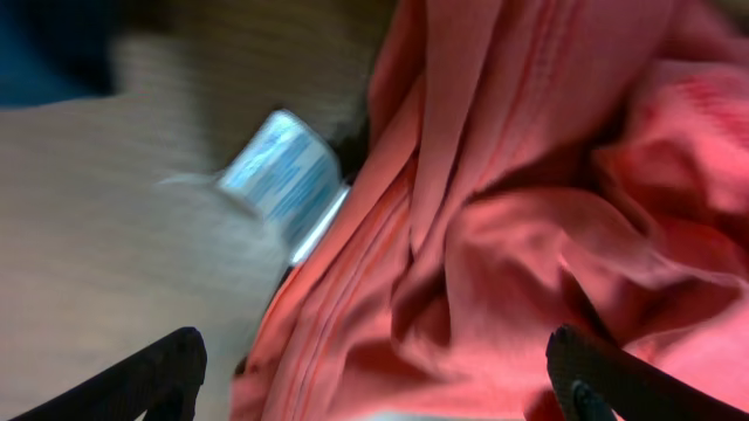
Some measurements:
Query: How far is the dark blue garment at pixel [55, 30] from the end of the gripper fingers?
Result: 9.3 centimeters
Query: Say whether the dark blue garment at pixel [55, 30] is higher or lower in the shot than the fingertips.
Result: higher
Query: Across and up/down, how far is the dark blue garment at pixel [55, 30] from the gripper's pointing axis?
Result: left: 5.9 centimeters / up: 7.1 centimeters
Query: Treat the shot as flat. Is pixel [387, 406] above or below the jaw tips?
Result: below
